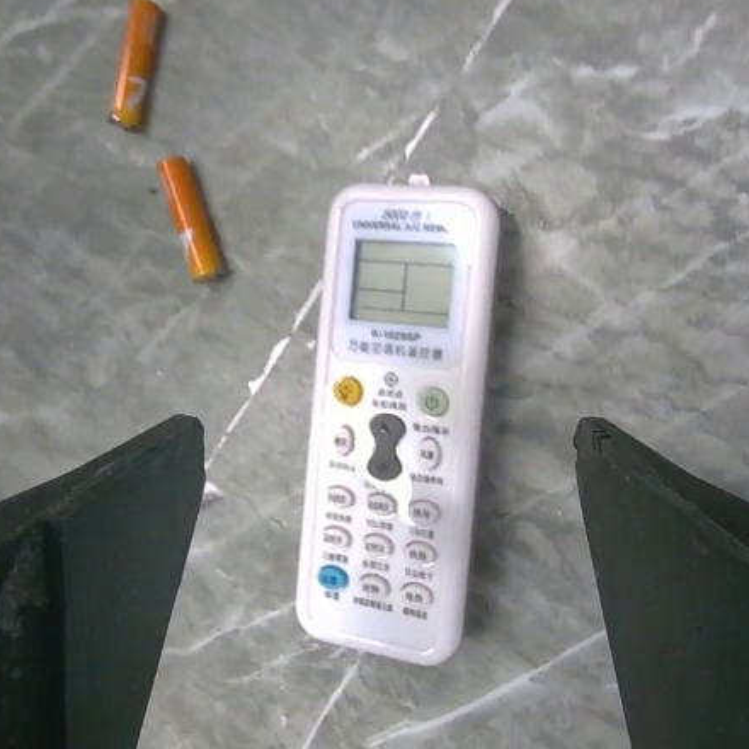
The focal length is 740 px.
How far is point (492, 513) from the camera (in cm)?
21.8
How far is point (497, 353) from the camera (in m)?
0.218
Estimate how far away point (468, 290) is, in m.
0.198
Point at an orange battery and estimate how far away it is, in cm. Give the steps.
Pixel: (147, 16)
Endpoints: (125, 128), (148, 1)
Size in the image = √((148 - 125)² + (128 - 1)²) = 129 px
Real size ≈ 4.4 cm
Depth = focal length × real size / size in the image = 740 × 4.4 / 129 = 25.2 cm
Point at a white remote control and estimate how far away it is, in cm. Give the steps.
Pixel: (412, 245)
Endpoints: (376, 653), (417, 187)
Size in the image = √((417 - 376)² + (653 - 187)²) = 468 px
Real size ≈ 13.1 cm
Depth = focal length × real size / size in the image = 740 × 13.1 / 468 = 20.7 cm
